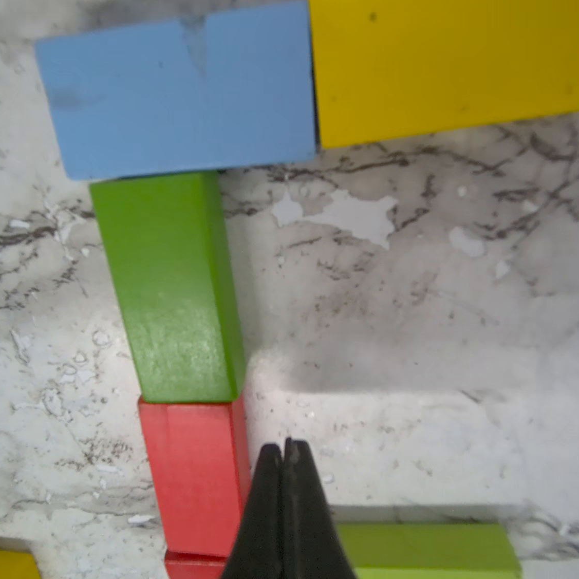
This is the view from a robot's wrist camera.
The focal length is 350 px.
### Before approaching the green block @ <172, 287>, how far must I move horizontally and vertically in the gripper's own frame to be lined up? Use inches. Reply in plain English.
To line the gripper up with the green block @ <172, 287> in its own frame, it should move 1.1 inches left and 1.7 inches up.

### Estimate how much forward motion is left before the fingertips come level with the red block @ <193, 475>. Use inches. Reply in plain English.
The approach-axis offset between the TCP and the red block @ <193, 475> is 0.3 inches.

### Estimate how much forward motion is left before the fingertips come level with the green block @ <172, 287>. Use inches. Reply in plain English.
The approach-axis offset between the TCP and the green block @ <172, 287> is 0.6 inches.

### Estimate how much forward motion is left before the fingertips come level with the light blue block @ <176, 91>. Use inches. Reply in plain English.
The approach-axis offset between the TCP and the light blue block @ <176, 91> is 0.8 inches.

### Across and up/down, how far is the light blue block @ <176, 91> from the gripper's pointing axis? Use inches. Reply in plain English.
To center the light blue block @ <176, 91> on the tool axis, the gripper moves 0.9 inches left and 3.4 inches up.

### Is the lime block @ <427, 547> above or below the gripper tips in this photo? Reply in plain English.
The lime block @ <427, 547> appears below the gripper tips in the photo.

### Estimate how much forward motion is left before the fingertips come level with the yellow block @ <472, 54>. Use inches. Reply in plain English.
The approach-axis offset between the TCP and the yellow block @ <472, 54> is 0.6 inches.

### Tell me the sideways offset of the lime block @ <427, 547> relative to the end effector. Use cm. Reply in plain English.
The lateral offset of the lime block @ <427, 547> from the gripper fingertips is 5.1 centimetres right.

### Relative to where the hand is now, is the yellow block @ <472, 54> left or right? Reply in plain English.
For alignment with the yellow block @ <472, 54>, the direction of travel is right.

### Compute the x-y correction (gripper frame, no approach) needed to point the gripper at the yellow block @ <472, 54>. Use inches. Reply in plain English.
To center the yellow block @ <472, 54> on the tool axis, the gripper moves 1.5 inches right and 3.6 inches up.

